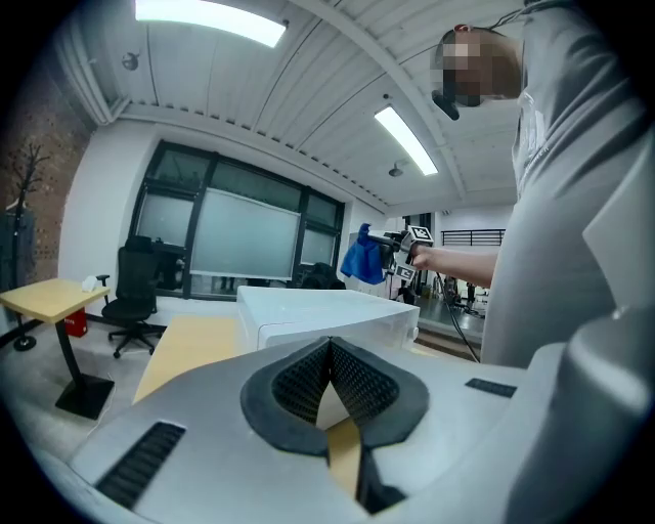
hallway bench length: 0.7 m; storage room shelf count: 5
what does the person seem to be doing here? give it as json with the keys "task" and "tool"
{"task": "picking up or moving a piece of blue cloth", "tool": "hand-held gripper"}
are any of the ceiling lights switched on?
yes, the ceiling lights are on.
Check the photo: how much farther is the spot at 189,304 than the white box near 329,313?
1.43 metres
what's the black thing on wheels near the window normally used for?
sitting at a desk
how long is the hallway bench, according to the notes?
the hallway bench is 0.7 m long.
